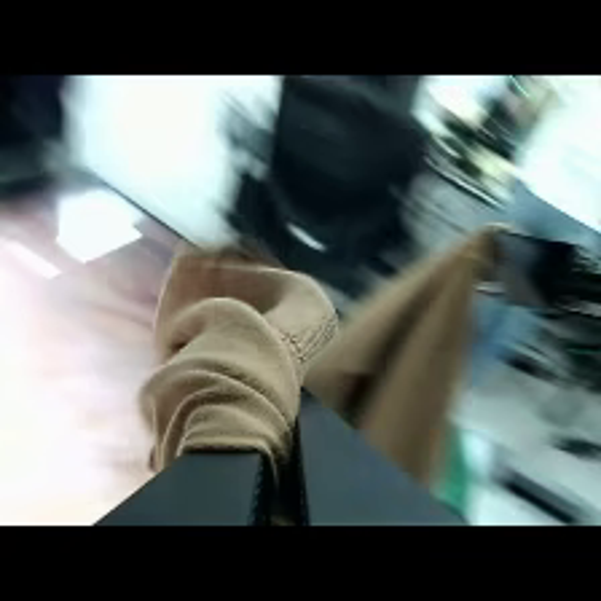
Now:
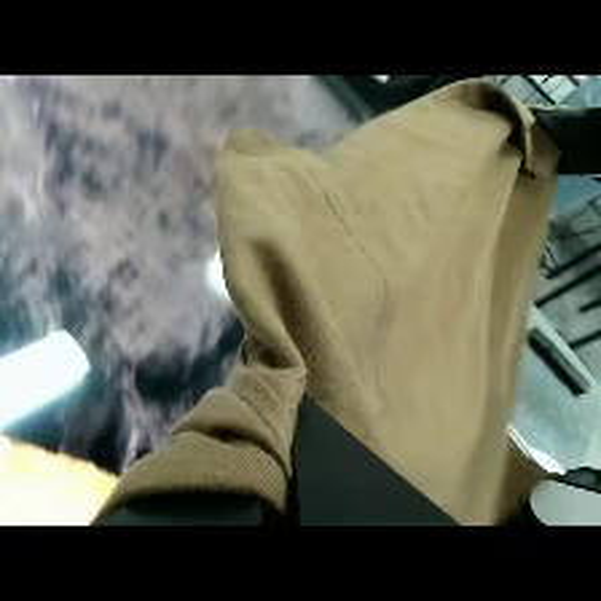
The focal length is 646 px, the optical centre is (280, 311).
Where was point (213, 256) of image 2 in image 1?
[111, 487]
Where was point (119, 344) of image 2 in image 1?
out of view
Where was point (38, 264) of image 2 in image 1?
out of view
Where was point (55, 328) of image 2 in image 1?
out of view
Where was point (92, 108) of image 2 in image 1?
out of view
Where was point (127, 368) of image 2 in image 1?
out of view
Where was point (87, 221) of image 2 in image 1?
out of view
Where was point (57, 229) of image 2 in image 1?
out of view
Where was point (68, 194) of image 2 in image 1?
out of view
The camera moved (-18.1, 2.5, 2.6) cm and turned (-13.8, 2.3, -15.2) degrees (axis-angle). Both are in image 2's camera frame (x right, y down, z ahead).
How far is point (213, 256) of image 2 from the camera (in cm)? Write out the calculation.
Same point in image 1: (111, 487)
Lens distortion: small
Corrected for the turn = (111, 487) rotated by (13.8, -2.3, 15.2) degrees = (69, 278)
Shift in x = 69 − 213 = -144 px
Pixels from centre = 69 − 280 = -211 px
Depth = (focal length × move right − pixels from centre × move ahead) ÷ shift = (646 × (-18.1) − (-211) × 2.6) ÷ (-144) = (-11692.6 − (-548.6)) ÷ (-144) = -11144 ÷ (-144) = 77.4 cm
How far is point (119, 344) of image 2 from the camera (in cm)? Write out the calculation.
Same point in image 1: out of view, so can't triangulate
Depth ≈ 63.9 cm
